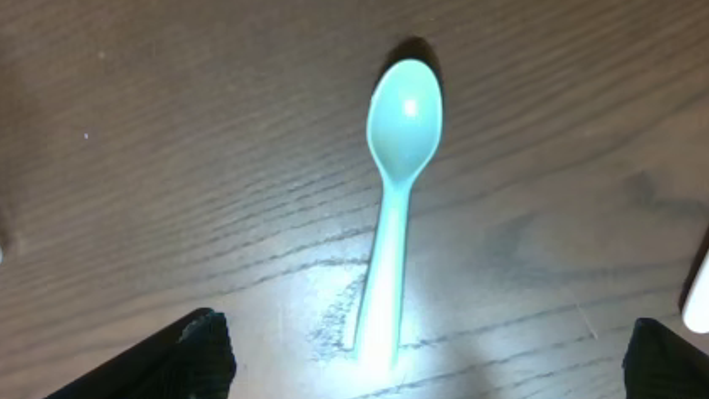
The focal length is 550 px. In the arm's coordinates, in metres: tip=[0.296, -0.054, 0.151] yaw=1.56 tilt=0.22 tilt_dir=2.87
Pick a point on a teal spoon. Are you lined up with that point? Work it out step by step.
Teal spoon: at (404, 120)
Going straight down, the gripper lands at: (402, 162)
Offset right in the image ≈ 0.001 m
Offset up in the image ≈ 0.019 m
Image right, in the arm's axes = (cos(yaw), sin(yaw)) = (cos(1.56), sin(1.56)) = (0.011, 1.000)
Image up, in the arm's axes = (-sin(yaw), cos(yaw)) = (-1.000, 0.011)
Move = offset right × image right + offset up × image up = 0.001 × (0.011, 1.000) + 0.019 × (-1.000, 0.011) = (-0.019, 0.001) m
New position = tip + move = (0.296, -0.054) + (-0.019, 0.001) = (0.277, -0.053) m
Distance to move = √((-0.019)² + 0.001²) = 0.019 m
Lined up (within 0.02 m)? 0.019 < 0.02, so yes
